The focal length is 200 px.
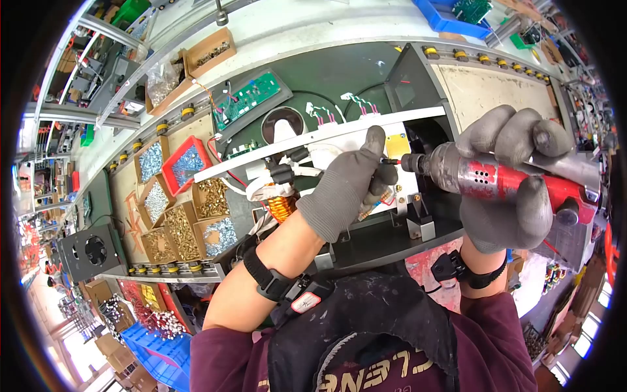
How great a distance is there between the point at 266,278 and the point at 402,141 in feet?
0.904

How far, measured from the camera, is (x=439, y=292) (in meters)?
0.552

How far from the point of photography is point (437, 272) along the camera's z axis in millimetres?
208

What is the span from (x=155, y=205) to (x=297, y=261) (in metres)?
0.809

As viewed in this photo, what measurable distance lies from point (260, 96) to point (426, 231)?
489mm

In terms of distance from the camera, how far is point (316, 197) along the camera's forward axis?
203 mm

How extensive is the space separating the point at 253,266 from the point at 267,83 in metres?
0.468

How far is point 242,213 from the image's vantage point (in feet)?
1.776

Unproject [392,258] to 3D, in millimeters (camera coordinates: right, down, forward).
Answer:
(109, 87, 278)

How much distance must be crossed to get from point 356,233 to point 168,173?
70.0cm

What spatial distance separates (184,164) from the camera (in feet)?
2.022

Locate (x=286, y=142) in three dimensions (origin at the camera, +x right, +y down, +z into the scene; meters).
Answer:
(-0.045, -0.080, 0.271)

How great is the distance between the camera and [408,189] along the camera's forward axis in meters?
0.308

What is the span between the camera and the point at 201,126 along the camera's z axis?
1.984ft

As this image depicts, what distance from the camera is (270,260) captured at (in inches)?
8.21

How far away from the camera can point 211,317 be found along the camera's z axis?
20.0 cm

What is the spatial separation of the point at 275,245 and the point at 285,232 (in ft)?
0.064

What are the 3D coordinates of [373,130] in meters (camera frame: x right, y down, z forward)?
(0.057, -0.074, 0.199)
